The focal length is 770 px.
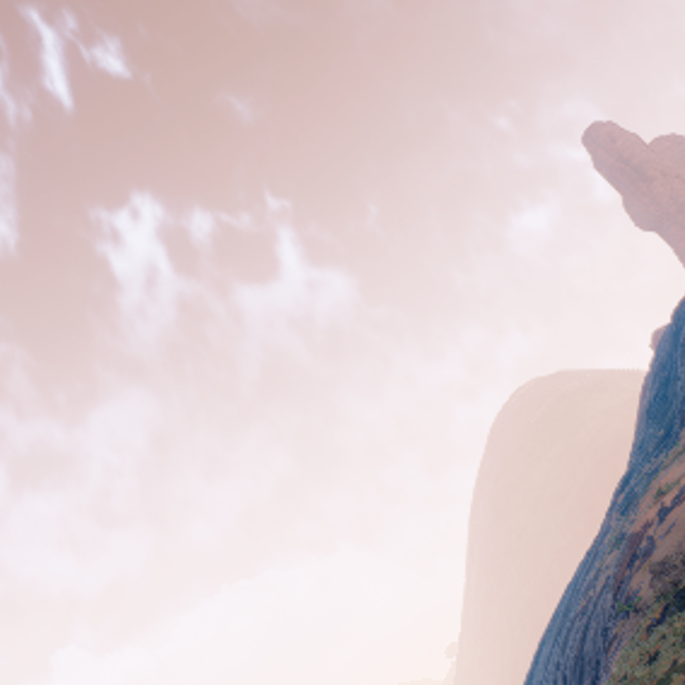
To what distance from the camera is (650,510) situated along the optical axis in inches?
1255

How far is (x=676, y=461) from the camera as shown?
37081mm

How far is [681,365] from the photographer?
54.3 m

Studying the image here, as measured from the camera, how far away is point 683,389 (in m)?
51.4

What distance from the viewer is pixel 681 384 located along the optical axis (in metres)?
53.3

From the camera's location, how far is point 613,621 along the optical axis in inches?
1072

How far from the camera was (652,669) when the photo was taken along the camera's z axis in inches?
685

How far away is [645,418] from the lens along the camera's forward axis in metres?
66.9

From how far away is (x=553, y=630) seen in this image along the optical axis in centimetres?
5830
